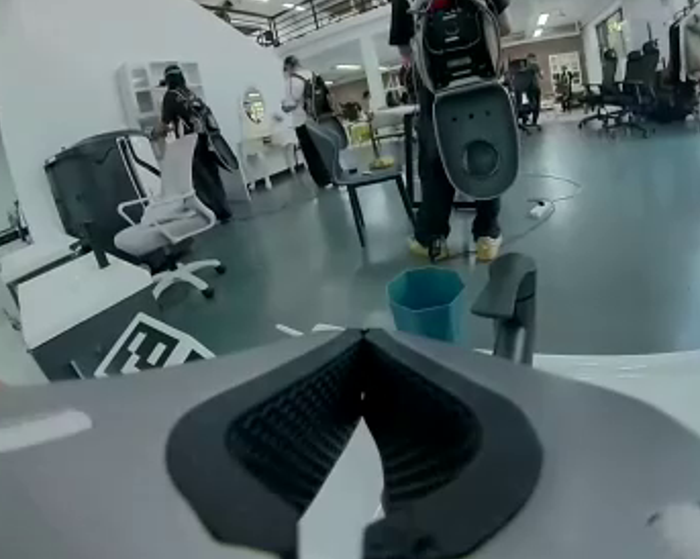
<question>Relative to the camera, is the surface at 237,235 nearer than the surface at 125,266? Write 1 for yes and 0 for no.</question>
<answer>0</answer>
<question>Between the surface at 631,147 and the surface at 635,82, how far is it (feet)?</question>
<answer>2.6ft</answer>
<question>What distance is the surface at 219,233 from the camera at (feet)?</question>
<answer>8.6ft</answer>
